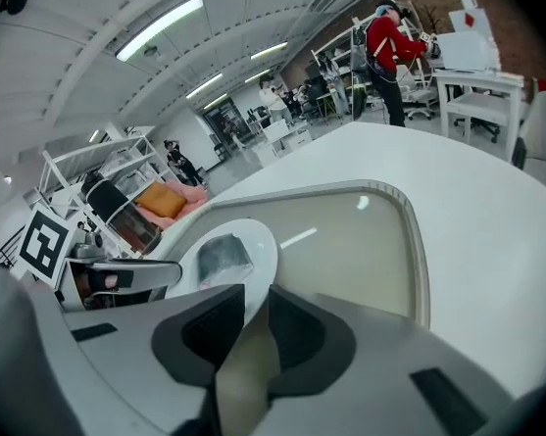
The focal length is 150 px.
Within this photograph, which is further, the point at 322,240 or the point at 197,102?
the point at 197,102

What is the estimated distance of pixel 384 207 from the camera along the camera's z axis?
12.8cm

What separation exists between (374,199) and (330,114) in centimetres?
438.4

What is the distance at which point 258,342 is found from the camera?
0.093 meters

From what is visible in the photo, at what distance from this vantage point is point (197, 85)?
3.133 m

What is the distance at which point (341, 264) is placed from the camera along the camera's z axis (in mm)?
113

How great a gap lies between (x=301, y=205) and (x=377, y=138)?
20.7cm

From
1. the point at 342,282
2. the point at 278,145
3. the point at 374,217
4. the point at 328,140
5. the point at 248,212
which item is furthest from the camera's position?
the point at 278,145

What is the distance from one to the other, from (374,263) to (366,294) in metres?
0.025

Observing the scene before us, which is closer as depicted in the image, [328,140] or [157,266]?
[157,266]

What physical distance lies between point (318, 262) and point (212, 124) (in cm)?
546.0

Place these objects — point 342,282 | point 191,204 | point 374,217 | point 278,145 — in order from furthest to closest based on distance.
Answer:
point 278,145 → point 191,204 → point 374,217 → point 342,282

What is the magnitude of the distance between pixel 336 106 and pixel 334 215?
13.214 ft

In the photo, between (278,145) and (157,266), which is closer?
(157,266)

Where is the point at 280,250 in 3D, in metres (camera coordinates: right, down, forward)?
(0.008, 0.033, 0.151)

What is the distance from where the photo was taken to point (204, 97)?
376.9 cm

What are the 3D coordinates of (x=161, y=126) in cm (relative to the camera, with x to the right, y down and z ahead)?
(-369.1, -307.5, 362.7)

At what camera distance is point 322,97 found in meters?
2.789

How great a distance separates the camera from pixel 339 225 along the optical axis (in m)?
0.140

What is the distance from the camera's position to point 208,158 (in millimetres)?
4455

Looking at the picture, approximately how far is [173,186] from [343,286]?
2.084m

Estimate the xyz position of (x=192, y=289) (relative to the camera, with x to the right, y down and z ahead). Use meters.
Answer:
(-0.089, 0.083, 0.144)

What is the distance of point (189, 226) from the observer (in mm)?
295
